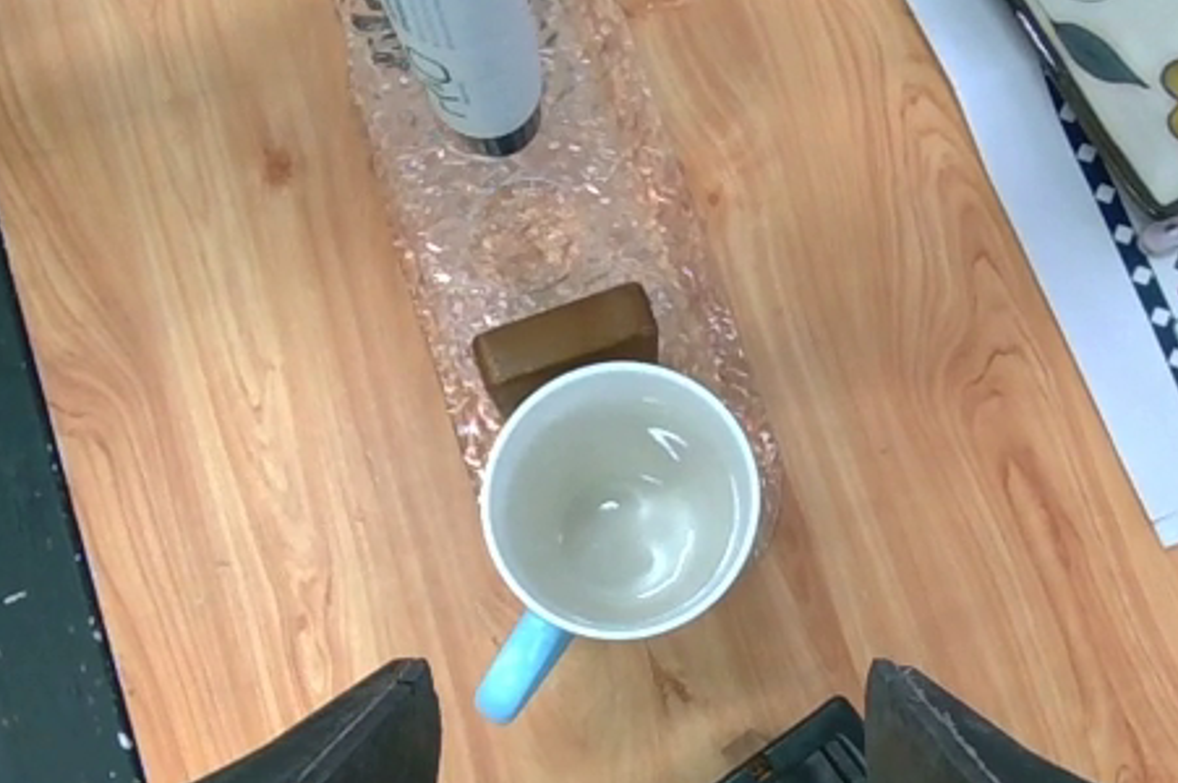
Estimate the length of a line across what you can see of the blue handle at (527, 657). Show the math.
Actual size ≈ 3.3 cm
Endpoints: (488, 716), (549, 625)
Size in the image = √((549 − 488)² + (716 − 625)²) = 110 px
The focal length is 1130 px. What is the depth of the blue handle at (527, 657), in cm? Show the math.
Distance from the camera = focal length × actual size ÷ size in the image = 1130 × 3.3 ÷ 110 = 33.9 cm
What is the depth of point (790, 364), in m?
0.445
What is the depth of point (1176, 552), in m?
0.435
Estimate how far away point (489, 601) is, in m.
0.436
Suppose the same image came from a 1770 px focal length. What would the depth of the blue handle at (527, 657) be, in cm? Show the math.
Distance from the camera = focal length × actual size ÷ size in the image = 1770 × 3.3 ÷ 110 = 53.1 cm
